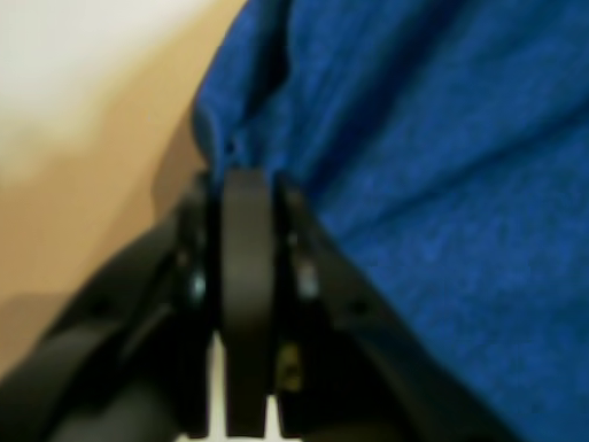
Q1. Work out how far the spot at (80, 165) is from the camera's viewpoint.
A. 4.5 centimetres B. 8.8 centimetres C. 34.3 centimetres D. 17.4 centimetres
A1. D

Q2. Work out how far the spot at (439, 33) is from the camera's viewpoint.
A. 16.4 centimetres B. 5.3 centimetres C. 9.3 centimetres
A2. A

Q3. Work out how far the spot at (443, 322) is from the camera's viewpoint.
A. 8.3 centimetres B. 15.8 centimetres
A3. B

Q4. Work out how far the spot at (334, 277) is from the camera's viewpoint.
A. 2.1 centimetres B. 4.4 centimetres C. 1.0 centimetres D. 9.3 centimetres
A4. D

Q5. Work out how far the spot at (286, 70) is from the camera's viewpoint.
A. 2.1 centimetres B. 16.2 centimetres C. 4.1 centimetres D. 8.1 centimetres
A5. B

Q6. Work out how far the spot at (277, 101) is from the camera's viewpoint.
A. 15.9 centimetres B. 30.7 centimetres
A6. A

